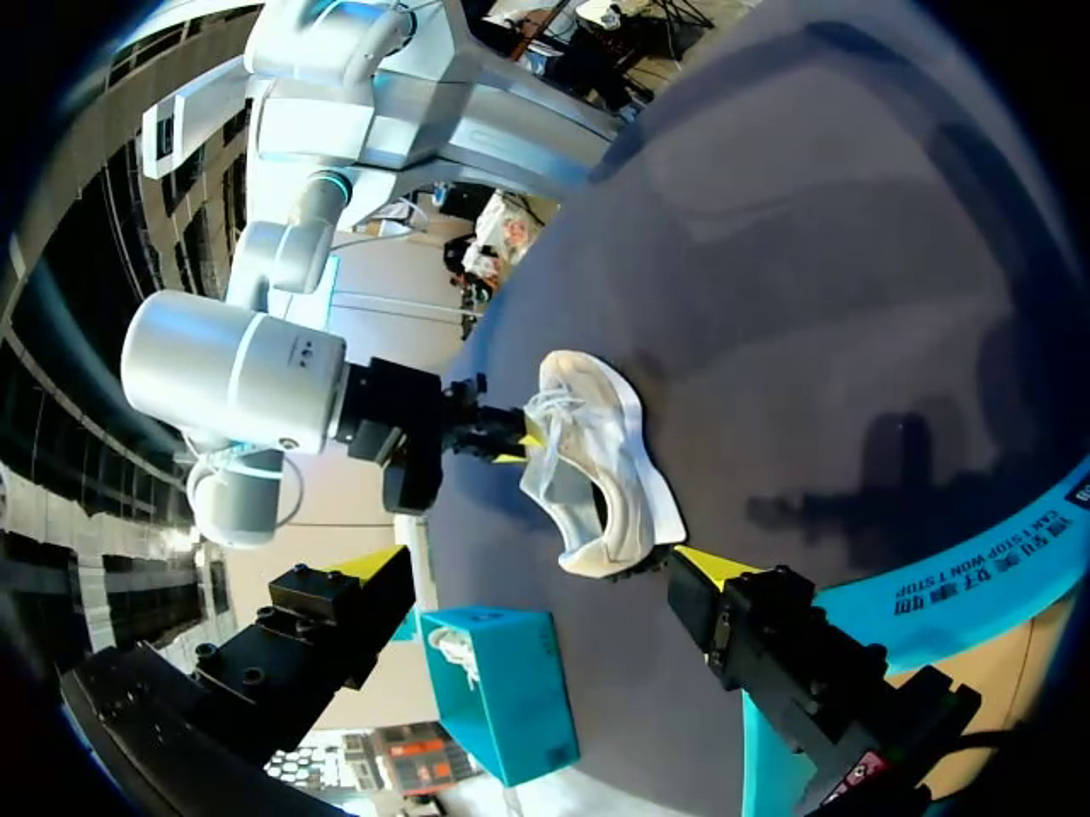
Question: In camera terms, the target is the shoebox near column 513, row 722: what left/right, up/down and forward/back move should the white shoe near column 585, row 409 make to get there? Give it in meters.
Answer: Left by 0.088 m, down by 0.463 m and forward by 0.011 m

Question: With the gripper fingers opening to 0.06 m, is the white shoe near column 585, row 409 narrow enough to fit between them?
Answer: No

